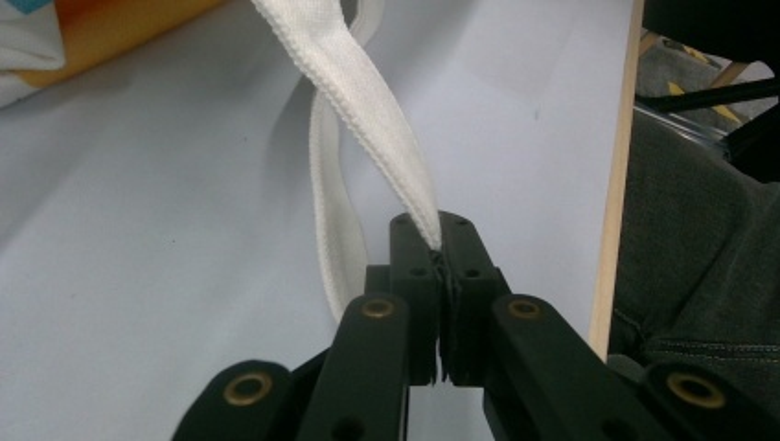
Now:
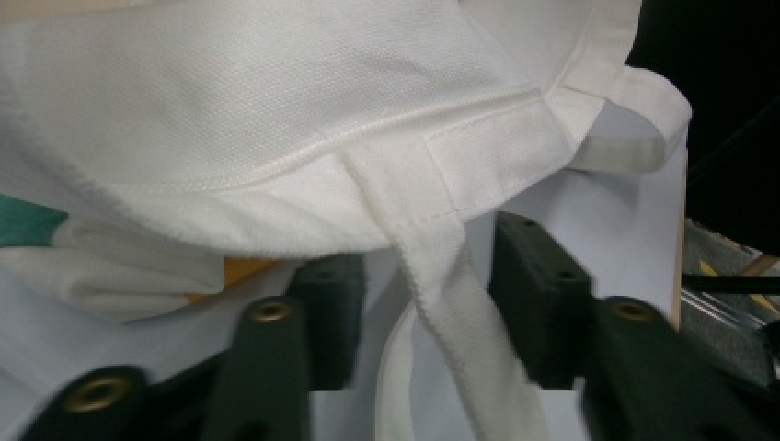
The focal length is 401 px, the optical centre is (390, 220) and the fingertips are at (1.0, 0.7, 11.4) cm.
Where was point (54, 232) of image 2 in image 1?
out of view
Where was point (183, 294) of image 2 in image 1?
[9, 71]
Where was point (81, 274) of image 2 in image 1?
out of view
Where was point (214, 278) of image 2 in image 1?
[46, 46]
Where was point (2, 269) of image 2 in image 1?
out of view
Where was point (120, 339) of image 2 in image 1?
out of view
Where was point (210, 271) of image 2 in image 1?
[35, 35]
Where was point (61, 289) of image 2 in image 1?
out of view
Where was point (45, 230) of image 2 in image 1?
out of view
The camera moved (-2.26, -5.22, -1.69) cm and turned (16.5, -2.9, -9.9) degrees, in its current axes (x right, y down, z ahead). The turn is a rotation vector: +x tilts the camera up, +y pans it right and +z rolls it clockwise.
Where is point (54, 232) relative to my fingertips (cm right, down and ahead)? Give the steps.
Match in image 1: out of view, so can't triangulate
Estimated depth ≈ 13.8 cm
Right of the camera = (x - centre x) × depth / focal length = (54 - 390) × 13.8 / 401 = -11.6 cm
Down from the camera = (y - centre y) × depth / focal length = (232 - 220) × 13.8 / 401 = 0.4 cm
From the fingertips = (right, down, depth) - fingertips = (-11.6, 0.4, 13.8) - (1.0, 0.7, 11.4) = (-12.6, -0.3, 2.4) cm
Between the fingers? no
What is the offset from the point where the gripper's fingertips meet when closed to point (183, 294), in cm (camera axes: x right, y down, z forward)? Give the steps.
Match in image 1: (9, 71)
Lens distortion: small
Without the rotation = (9, 71) rotated by (-16.5, 2.9, 9.9) degrees = (91, 143)
Disparity in y = 143 - 294 = -151 px
Pixels from centre = 143 - 220 = -77 px
Depth = (focal length × move down - pixels from centre × move ahead) / disparity = (401 × (-5.22) - (-77) × (-1.69)) / (-151) = (-2093.22 - 130.13) / (-151) = -2223.35 / (-151) = 14.7 cm
Right of the camera = (x - centre x) × depth / focal length = (183 - 390) × 14.7 / 401 = -7.6 cm
Down from the camera = (y - centre y) × depth / focal length = (294 - 220) × 14.7 / 401 = 2.7 cm
From the fingertips = (right, down, depth) - fingertips = (-7.6, 2.7, 14.7) - (1.0, 0.7, 11.4) = (-8.6, 2.0, 3.3) cm
Between the fingers? no
